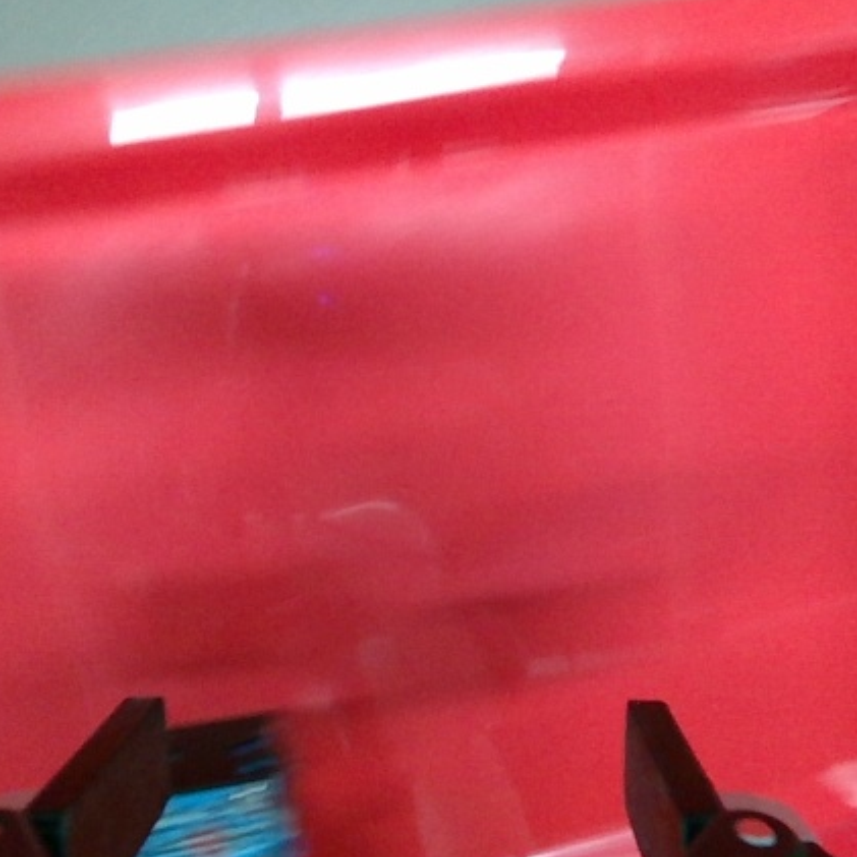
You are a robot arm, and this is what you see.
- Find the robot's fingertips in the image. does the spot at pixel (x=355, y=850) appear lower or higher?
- lower
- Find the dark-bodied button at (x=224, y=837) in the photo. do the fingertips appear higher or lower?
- higher
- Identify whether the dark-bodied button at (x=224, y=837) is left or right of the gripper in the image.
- left
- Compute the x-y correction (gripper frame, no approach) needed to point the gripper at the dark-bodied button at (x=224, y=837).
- 1.6 in left, 1.4 in down
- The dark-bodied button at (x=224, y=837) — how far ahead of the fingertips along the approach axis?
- 0.6 in
